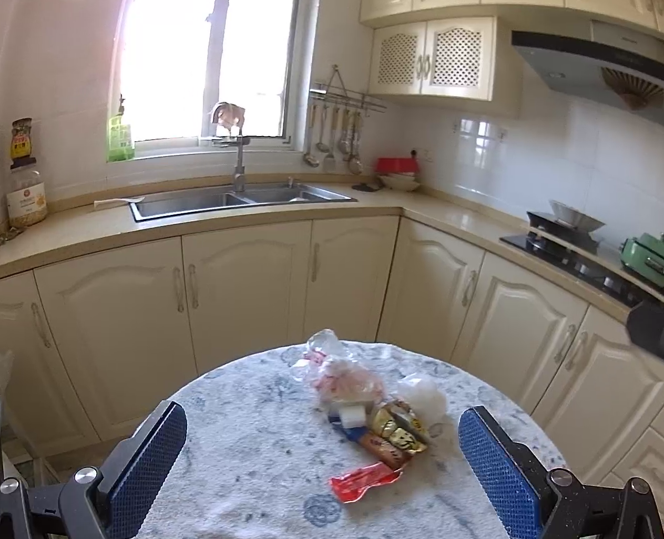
Of the red wrapper at pixel (365, 480) and the white crumpled tissue at pixel (422, 395), which lies nearer to the camera? -> The nearer one is the red wrapper.
How far is the surface at (371, 444) from where the picture was taken in inches? -> Estimated at 13.1 inches.
how far is the surface at (453, 167) from the white crumpled tissue at pixel (422, 395) in real life
[inches] -> About 61.5 inches, straight-line.
distance camera the surface at (327, 324)
[inches] -> The camera is 49.7 inches from the surface at (327, 324).
